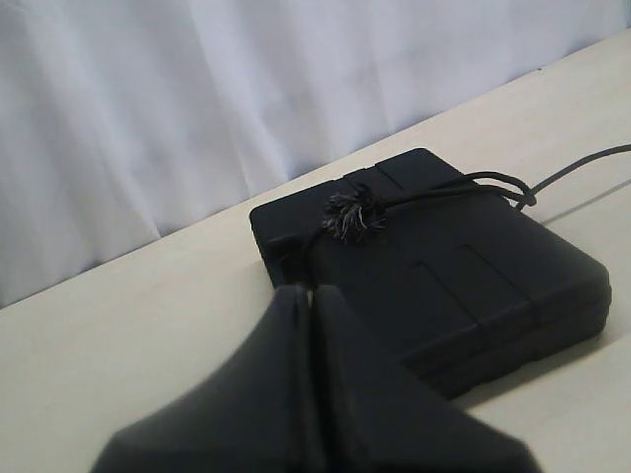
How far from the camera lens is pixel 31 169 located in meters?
0.591

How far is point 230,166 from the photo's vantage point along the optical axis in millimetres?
693

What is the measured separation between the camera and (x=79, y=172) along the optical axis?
61.4 centimetres

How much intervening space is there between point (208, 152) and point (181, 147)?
3.7 cm

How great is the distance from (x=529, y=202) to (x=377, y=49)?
36.5 centimetres

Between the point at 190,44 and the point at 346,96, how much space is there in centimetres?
23.9

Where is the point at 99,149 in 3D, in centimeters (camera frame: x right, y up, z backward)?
(-27.0, 10.9, -61.2)

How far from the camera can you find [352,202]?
0.433 m

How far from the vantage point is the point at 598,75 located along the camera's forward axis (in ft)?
2.472

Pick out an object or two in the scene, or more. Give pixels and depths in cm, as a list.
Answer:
- tuft [354,216]: 43.0 cm
- case [475,285]: 35.8 cm

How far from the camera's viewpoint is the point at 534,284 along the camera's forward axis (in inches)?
13.48

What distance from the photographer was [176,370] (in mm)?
446

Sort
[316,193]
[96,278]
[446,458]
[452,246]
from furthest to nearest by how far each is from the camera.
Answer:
[96,278], [316,193], [452,246], [446,458]

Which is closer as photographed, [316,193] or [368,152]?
[316,193]

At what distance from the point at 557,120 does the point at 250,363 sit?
2.267ft

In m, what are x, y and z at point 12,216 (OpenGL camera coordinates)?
(-0.372, 0.025, -0.605)

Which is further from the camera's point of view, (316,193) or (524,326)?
(316,193)

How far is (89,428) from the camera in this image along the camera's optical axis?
1.366 feet
